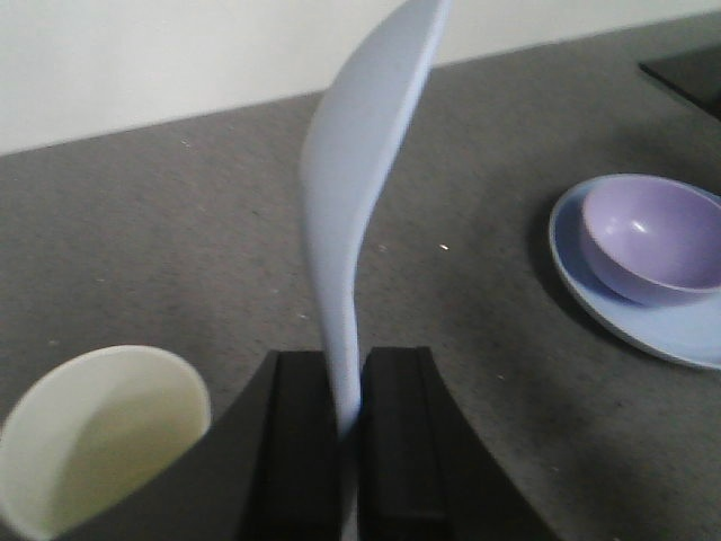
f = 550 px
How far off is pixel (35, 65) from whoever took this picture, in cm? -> 52.4cm.
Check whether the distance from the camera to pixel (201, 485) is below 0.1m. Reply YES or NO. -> YES.
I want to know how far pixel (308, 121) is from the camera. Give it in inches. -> 24.6in.
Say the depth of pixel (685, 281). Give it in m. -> 0.470m.
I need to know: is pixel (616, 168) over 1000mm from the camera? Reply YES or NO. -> NO.
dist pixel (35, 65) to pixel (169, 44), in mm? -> 125mm.
